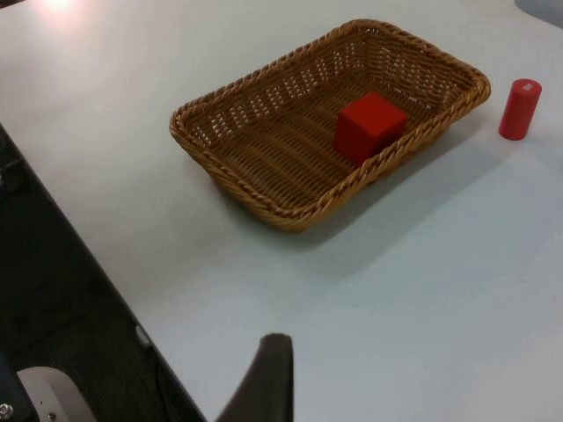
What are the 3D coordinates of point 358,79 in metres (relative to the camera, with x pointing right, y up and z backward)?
(0.094, 0.178, -0.651)

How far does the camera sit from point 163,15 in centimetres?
79.0

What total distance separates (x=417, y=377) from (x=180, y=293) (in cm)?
20.6

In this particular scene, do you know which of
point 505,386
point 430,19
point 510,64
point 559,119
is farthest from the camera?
point 430,19

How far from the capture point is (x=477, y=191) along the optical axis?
539 mm

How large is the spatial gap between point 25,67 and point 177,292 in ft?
1.417

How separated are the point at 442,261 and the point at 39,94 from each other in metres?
0.515

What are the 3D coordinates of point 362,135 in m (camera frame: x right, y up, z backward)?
(0.079, 0.087, -0.512)

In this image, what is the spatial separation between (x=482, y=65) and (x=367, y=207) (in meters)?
0.298

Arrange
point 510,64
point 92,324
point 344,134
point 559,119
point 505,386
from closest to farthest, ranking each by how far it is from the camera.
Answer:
1. point 505,386
2. point 344,134
3. point 559,119
4. point 510,64
5. point 92,324

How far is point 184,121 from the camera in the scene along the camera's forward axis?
0.526 m

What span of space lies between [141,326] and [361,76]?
0.399 m

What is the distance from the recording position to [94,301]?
4.444 feet

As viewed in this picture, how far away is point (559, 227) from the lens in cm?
50.5

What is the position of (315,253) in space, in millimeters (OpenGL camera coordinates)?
(32, -25, -490)

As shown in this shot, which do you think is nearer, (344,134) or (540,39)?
(344,134)

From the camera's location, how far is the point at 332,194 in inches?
18.21

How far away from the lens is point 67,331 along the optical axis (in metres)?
1.299

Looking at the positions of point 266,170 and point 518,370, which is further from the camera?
point 266,170

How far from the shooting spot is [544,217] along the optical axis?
1.684 feet

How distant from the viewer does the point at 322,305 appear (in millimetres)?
453

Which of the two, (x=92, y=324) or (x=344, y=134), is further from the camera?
(x=92, y=324)

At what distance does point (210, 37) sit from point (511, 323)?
0.540 metres
